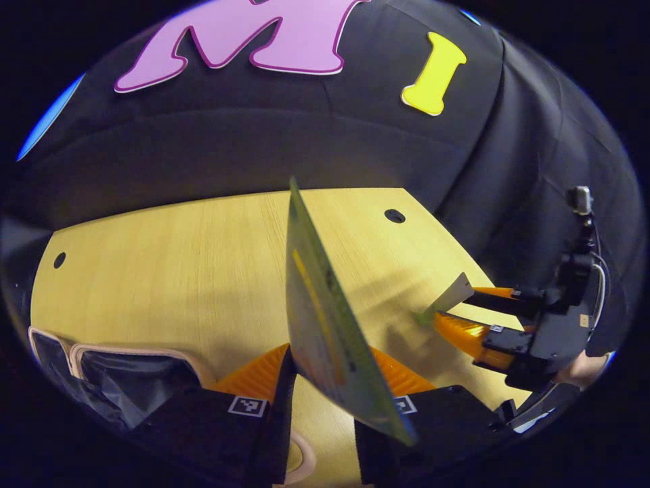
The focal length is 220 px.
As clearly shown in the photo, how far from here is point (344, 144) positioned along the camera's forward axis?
39.3 cm

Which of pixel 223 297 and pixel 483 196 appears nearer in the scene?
pixel 223 297

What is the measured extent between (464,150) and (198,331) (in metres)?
0.794

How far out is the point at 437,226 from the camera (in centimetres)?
54.7

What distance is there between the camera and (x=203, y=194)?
385 millimetres

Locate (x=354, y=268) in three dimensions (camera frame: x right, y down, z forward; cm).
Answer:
(5.3, 5.0, 38.4)

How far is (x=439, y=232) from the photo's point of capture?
53.2 cm

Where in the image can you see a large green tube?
[324, 326]

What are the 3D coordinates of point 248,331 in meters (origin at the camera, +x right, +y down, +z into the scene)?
(-0.104, 0.135, 0.260)

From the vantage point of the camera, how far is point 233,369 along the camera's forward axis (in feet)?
0.709

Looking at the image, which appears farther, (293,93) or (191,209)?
(191,209)

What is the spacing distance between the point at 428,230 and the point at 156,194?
649 mm

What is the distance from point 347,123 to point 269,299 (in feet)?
1.234

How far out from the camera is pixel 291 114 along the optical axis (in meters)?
0.306

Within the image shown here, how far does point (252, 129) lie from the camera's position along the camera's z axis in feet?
1.001

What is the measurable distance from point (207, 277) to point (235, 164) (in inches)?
9.25

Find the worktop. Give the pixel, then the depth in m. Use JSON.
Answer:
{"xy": [175, 271], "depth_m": 0.296}

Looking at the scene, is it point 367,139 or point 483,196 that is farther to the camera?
point 483,196

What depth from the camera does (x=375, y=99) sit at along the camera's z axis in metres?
0.318
